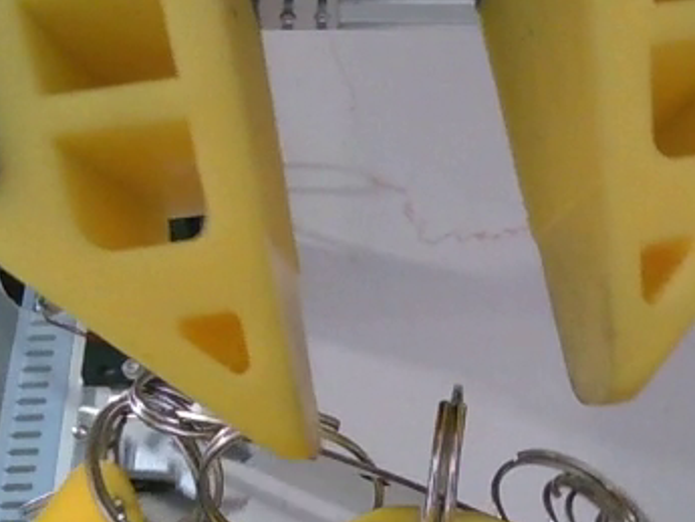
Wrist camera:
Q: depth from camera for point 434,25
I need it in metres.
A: 0.686 metres
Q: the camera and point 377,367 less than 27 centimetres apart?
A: no
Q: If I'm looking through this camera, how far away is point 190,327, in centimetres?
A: 7.1 centimetres
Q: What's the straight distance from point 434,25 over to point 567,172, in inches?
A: 25.2 inches
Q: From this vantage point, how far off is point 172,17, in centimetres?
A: 6.5 centimetres
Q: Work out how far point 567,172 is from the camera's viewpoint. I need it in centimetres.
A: 7.8 centimetres
